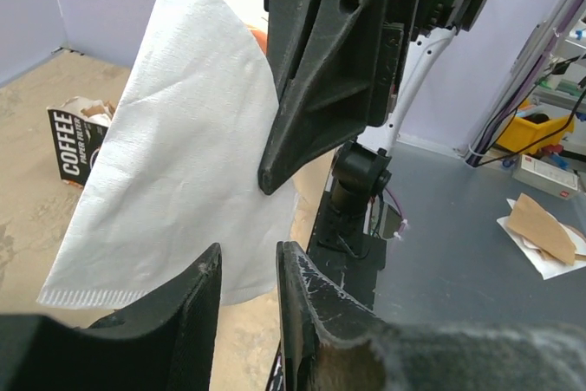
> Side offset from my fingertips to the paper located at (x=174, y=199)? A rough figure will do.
26 millimetres to the left
